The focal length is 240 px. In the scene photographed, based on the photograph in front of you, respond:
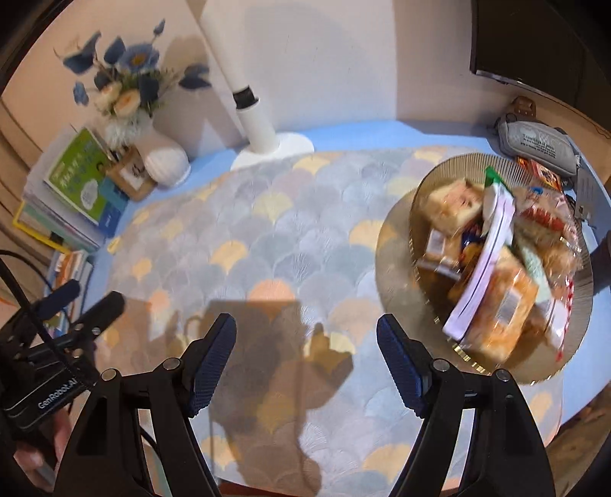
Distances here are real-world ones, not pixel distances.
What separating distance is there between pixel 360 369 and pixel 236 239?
0.239 metres

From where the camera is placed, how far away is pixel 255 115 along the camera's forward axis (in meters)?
0.328

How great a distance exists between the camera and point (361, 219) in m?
0.300

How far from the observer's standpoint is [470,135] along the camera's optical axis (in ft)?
1.116

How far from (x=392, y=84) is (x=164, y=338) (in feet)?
1.868

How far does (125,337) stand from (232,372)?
0.232 meters

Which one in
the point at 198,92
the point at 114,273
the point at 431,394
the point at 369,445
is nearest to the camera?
the point at 431,394

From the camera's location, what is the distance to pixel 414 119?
15.15 inches

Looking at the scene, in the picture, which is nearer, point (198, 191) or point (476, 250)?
point (476, 250)

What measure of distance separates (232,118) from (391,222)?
0.367 m

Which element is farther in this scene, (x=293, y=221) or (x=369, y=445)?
(x=293, y=221)

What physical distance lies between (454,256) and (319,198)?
199mm

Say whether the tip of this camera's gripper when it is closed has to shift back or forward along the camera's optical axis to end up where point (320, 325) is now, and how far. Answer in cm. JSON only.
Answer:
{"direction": "forward", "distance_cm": 12.2}

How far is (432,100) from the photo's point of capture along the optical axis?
0.334 metres

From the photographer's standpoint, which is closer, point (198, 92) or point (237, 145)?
point (198, 92)

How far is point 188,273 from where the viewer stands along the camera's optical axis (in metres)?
0.328

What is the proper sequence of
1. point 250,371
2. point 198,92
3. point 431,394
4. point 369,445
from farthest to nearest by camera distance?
point 198,92
point 250,371
point 369,445
point 431,394

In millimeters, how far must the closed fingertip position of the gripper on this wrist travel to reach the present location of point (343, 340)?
130

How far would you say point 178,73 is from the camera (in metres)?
0.275

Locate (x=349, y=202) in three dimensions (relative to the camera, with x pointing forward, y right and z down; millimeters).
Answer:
(316, 63, -73)

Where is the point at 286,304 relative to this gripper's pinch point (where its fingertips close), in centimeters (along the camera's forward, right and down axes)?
(14.2, -2.1, 2.1)

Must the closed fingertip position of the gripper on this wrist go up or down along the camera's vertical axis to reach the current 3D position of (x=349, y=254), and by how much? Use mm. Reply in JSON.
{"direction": "up", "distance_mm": 38}

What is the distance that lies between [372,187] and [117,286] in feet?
1.633

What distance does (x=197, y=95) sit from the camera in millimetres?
342

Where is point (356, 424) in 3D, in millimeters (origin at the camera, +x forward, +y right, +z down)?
(194, 55, 175)

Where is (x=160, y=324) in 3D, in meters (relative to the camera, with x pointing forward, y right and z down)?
(0.300, -0.219, 0.106)

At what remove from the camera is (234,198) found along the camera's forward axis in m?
0.360
